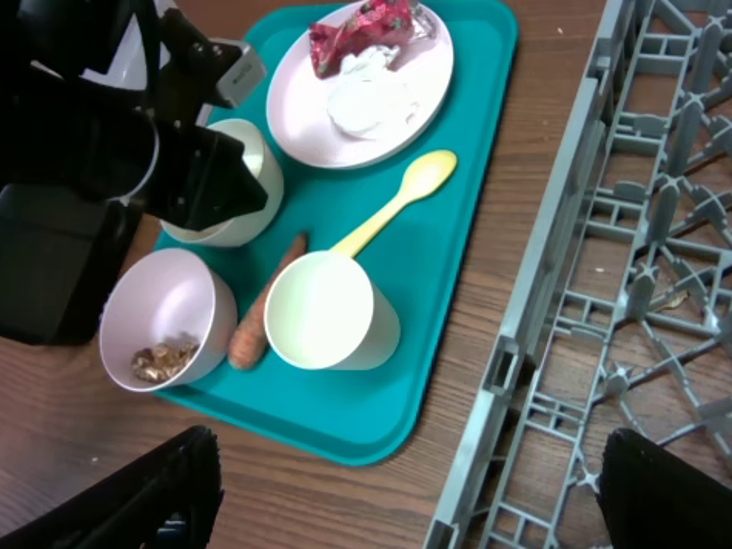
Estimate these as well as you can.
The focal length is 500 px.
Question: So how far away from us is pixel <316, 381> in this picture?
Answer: 39.7 centimetres

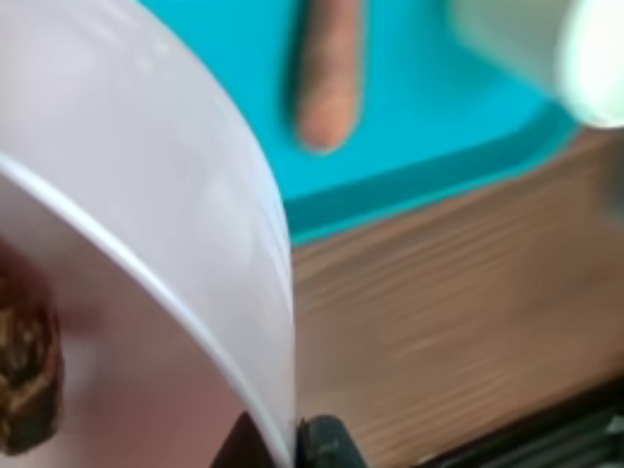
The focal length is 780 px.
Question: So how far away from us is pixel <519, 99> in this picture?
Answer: 39.1 centimetres

